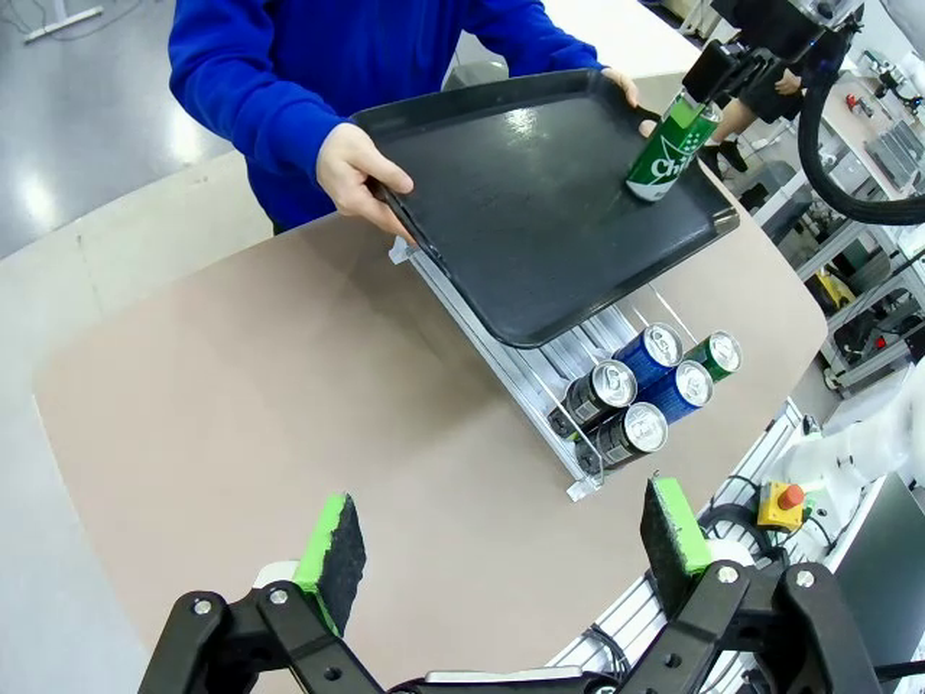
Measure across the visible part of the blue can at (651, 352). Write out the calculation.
Physical size ≈ 5.1 cm
Opposite edges: (638, 335), (667, 373)
Size in pixels = √((667 - 638)² + (373 - 335)²) = 48 px
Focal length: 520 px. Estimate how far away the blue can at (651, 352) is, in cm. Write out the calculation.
Depth = focal length × physical size / size in pixels = 520 × 5.1 / 48 = 55.2 cm
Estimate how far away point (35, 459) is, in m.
1.100
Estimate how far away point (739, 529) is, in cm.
79.0
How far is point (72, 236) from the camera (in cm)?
142.5
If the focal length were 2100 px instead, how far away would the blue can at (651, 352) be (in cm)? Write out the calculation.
Depth = focal length × physical size / size in pixels = 2100 × 5.1 / 48 = 223.1 cm
